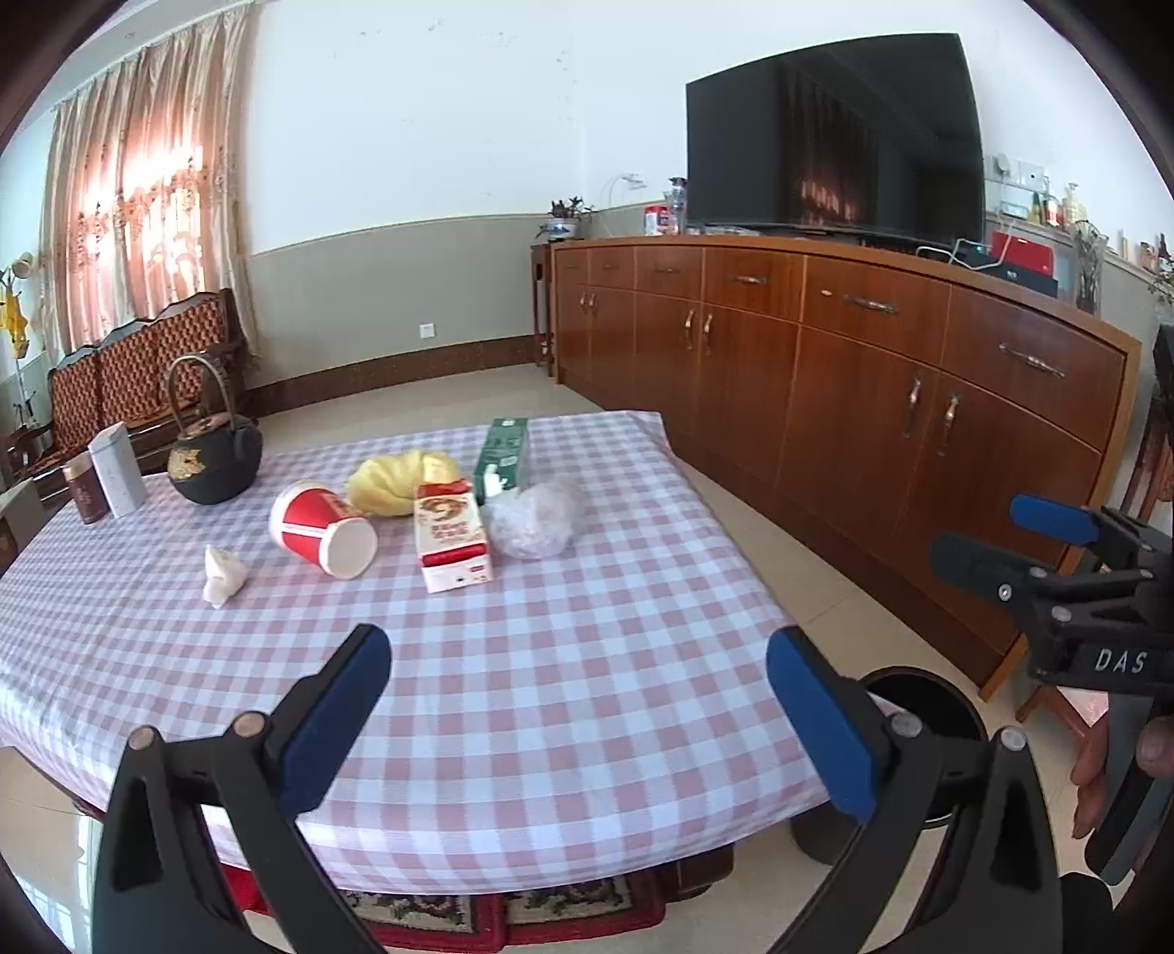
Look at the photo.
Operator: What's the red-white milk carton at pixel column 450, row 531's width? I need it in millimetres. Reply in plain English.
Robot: To fit around the red-white milk carton at pixel column 450, row 531, the fingers should spread 52 millimetres.
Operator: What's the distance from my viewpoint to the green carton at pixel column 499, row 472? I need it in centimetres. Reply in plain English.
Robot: From where the picture was taken, the green carton at pixel column 499, row 472 is about 36.7 centimetres away.
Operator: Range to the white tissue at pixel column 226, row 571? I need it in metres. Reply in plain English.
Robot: The camera sees the white tissue at pixel column 226, row 571 at a depth of 0.293 metres.
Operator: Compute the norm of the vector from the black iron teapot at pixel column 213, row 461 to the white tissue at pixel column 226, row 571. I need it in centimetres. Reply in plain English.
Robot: The distance separating the black iron teapot at pixel column 213, row 461 and the white tissue at pixel column 226, row 571 is roughly 21.1 centimetres.
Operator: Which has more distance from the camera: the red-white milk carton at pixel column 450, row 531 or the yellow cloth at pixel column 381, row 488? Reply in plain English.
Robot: In terms of distance to the camera, between the yellow cloth at pixel column 381, row 488 and the red-white milk carton at pixel column 450, row 531 the larger belongs to the yellow cloth.
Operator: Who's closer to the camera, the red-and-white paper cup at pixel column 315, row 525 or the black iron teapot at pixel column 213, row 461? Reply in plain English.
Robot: From the camera's viewpoint, the closer of the red-and-white paper cup at pixel column 315, row 525 and the black iron teapot at pixel column 213, row 461 is the red-and-white paper cup.
